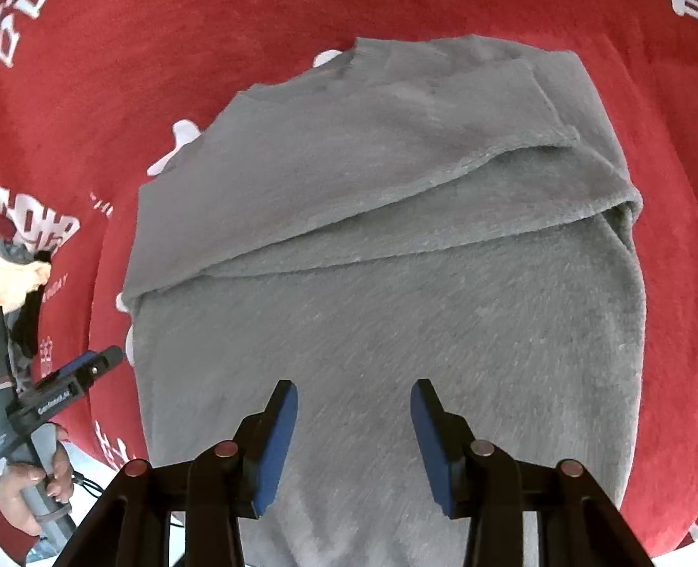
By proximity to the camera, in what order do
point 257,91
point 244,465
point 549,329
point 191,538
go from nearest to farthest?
point 191,538 → point 244,465 → point 549,329 → point 257,91

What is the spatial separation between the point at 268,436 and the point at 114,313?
0.38m

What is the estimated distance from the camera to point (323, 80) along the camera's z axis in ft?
0.79

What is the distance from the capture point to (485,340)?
0.534 ft

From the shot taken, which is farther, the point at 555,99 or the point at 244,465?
the point at 555,99

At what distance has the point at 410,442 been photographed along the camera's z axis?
0.553 feet

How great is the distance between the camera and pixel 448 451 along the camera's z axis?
7.2 cm

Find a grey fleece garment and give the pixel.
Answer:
(386, 277)

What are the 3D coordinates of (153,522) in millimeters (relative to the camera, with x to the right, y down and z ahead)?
(-50, 58, 49)

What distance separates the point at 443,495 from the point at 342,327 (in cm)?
13.6

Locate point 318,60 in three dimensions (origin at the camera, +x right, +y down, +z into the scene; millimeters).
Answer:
(-30, -214, 243)

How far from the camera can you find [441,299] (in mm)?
177

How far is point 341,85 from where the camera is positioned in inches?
9.11

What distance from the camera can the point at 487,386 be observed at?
0.512 feet

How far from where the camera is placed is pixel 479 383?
0.16m

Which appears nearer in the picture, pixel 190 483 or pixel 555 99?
pixel 190 483

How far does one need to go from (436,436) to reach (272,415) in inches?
2.01

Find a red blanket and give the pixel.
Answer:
(104, 113)
